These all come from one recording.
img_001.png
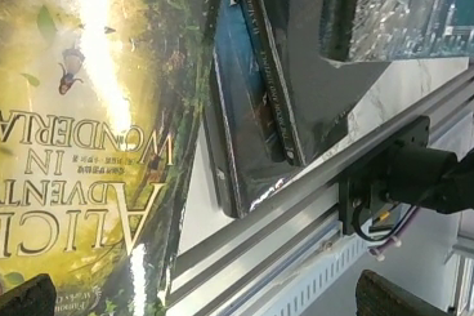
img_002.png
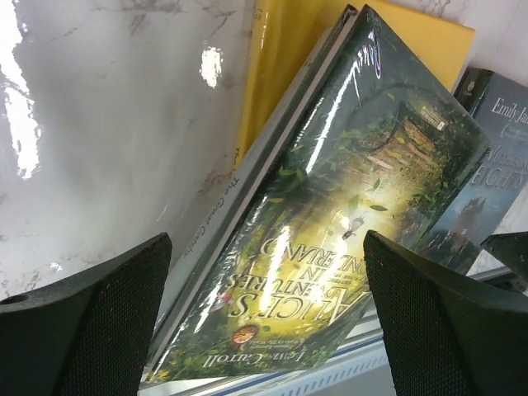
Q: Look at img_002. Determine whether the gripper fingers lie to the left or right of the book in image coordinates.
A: Left
